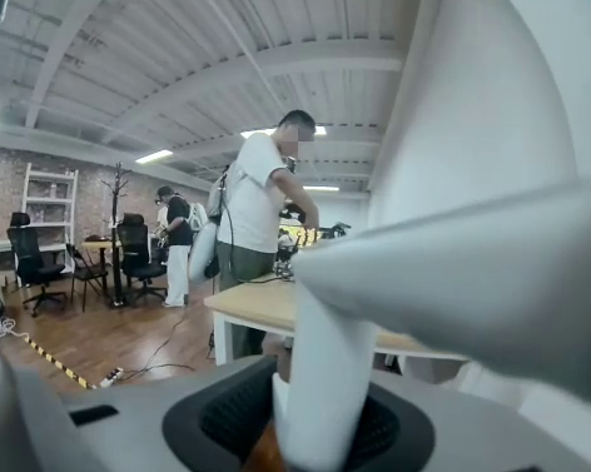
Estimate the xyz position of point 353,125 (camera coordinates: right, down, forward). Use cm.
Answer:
(105.7, -206.0, 322.0)

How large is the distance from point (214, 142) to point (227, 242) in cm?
407.7

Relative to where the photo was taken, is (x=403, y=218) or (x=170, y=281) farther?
(x=170, y=281)

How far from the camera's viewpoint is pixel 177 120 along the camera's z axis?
10.223 feet

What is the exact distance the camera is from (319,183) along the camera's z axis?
518.1 cm

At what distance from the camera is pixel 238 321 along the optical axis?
599mm

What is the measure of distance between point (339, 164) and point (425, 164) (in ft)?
12.556

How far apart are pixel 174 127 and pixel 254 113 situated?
1795mm

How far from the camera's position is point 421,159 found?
1.366m

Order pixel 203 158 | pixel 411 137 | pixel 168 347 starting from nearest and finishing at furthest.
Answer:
pixel 168 347, pixel 411 137, pixel 203 158

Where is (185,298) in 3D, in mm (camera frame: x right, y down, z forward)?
(-1497, 820, 2270)

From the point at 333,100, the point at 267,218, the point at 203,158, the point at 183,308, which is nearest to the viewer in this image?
the point at 267,218

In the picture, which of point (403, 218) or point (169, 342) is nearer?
point (169, 342)

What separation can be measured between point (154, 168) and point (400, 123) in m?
5.561

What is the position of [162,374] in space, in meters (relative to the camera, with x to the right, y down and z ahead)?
(-0.961, 0.954, 0.960)

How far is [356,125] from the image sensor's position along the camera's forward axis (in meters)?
3.196

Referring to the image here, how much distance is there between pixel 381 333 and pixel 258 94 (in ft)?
10.945

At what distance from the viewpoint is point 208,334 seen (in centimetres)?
161.1

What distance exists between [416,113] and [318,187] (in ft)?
12.375

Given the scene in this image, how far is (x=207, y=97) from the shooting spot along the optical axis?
255.2cm

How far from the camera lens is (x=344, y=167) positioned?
15.898ft

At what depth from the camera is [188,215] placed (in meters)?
2.356

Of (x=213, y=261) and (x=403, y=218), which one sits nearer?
(x=213, y=261)
